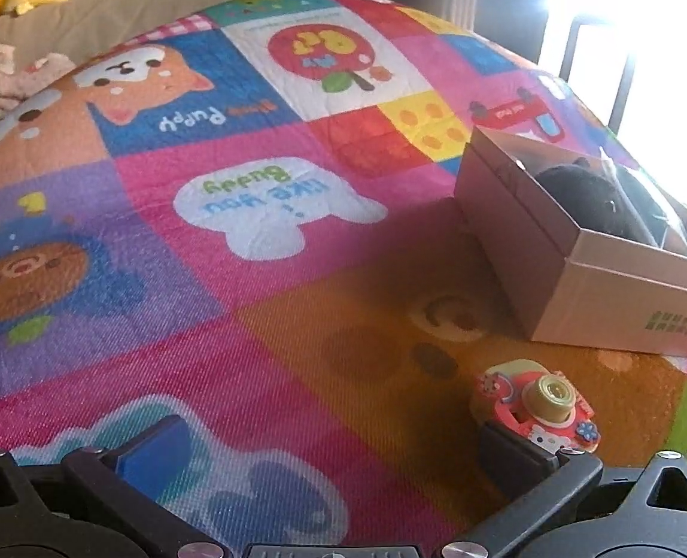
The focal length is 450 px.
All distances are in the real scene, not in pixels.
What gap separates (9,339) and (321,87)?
0.40 m

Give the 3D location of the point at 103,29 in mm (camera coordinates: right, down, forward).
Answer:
(-620, -674, 924)

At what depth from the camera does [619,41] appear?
2305 millimetres

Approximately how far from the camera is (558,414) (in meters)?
0.15

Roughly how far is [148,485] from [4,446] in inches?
3.09

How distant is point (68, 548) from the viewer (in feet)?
0.17

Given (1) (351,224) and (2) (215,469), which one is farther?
(1) (351,224)

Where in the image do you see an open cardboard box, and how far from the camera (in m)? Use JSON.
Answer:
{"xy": [599, 278], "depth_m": 0.200}

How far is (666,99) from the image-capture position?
6.926 feet

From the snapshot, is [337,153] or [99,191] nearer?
[99,191]

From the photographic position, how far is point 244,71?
0.44m

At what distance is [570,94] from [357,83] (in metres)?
0.38

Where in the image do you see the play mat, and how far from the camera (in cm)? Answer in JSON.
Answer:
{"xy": [270, 207], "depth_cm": 31.5}

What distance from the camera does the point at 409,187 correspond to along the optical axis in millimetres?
390

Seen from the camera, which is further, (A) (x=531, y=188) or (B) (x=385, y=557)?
(A) (x=531, y=188)

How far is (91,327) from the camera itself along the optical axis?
185 mm

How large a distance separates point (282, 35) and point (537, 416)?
1.680 feet

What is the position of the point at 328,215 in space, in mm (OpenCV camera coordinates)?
(-11, -45, 315)

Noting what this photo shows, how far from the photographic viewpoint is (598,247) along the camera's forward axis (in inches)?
7.59
